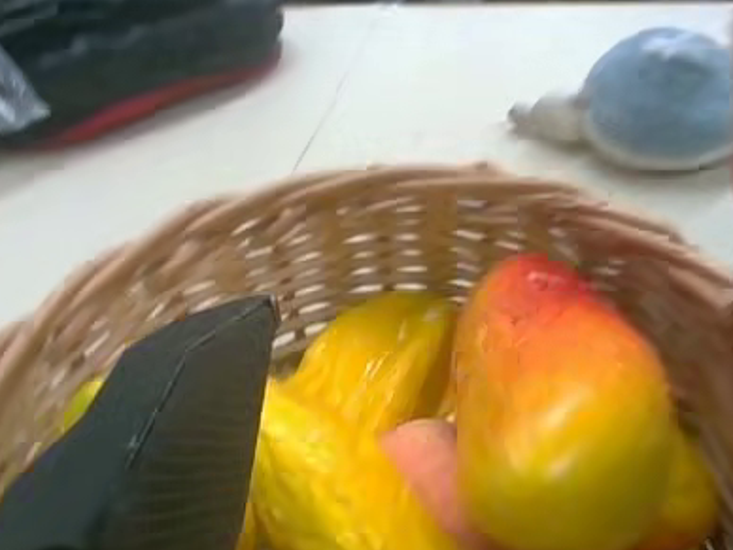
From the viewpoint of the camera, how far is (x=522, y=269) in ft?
0.655

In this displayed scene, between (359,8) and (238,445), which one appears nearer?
(238,445)

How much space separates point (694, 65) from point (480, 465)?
0.982 feet

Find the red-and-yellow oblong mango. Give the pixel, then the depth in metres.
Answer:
(562, 403), 0.149 metres

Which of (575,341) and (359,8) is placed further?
(359,8)

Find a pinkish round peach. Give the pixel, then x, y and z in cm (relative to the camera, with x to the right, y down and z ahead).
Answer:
[458,516], at (2.0, 5.2, 16.0)

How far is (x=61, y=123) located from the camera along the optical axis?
1.752ft

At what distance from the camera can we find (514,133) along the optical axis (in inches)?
18.54

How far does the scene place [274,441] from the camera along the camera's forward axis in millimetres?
165

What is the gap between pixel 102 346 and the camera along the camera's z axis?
0.767ft

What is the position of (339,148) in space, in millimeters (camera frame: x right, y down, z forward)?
(-16, -82, 485)

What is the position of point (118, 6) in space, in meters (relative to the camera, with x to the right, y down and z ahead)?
(-0.168, -0.184, 0.527)

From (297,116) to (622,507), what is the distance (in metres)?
0.428

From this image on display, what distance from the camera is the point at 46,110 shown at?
1.725 ft

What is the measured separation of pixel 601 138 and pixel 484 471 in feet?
0.991

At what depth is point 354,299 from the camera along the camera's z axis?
0.259 metres

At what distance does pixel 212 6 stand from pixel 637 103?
318 millimetres

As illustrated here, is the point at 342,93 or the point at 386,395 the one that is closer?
the point at 386,395

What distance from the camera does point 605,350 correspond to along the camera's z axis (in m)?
0.160

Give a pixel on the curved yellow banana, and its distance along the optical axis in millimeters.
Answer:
(376, 533), 148 millimeters
